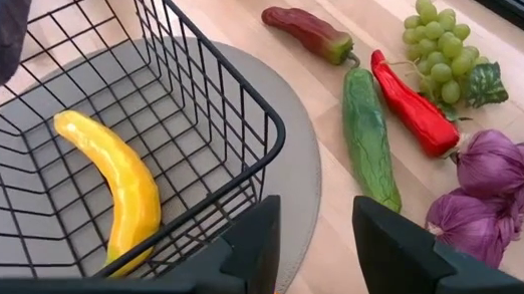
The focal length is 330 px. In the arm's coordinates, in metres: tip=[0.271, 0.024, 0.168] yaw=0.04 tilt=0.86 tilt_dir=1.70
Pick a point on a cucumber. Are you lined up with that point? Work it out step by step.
Cucumber: pixel (364, 122)
Going straight down, the gripper lands at: (327, 279)
Error right in the image ≈ 0.041 m
Error up in the image ≈ 0.131 m
Image right, in the arm's axes = (cos(yaw), sin(yaw)) = (cos(0.04), sin(0.04)) = (0.999, 0.040)
Image up, in the arm's axes = (-sin(yaw), cos(yaw)) = (-0.040, 0.999)
Move = error right × image right + error up × image up = 0.041 × (0.999, 0.040) + 0.131 × (-0.040, 0.999) = (0.036, 0.133) m
Goal = tip + move = (0.271, 0.024) + (0.036, 0.133) = (0.307, 0.157) m
Distance to move = √(0.036² + 0.133²) = 0.138 m
Lined up (within 0.02 m)? 0.138 ≥ 0.02, so no
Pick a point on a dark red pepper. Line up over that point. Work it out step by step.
Dark red pepper: pixel (328, 42)
Going straight down, the gripper lands at: (327, 279)
Error right in the image ≈ 0.014 m
Error up in the image ≈ 0.239 m
Image right, in the arm's axes = (cos(yaw), sin(yaw)) = (cos(0.04), sin(0.04)) = (0.999, 0.040)
Image up, in the arm's axes = (-sin(yaw), cos(yaw)) = (-0.040, 0.999)
Move = error right × image right + error up × image up = 0.014 × (0.999, 0.040) + 0.239 × (-0.040, 0.999) = (0.004, 0.239) m
Goal = tip + move = (0.271, 0.024) + (0.004, 0.239) = (0.275, 0.263) m
Distance to move = √(0.004² + 0.239²) = 0.239 m
Lined up before moving (within 0.02 m)? 0.239 ≥ 0.02, so no
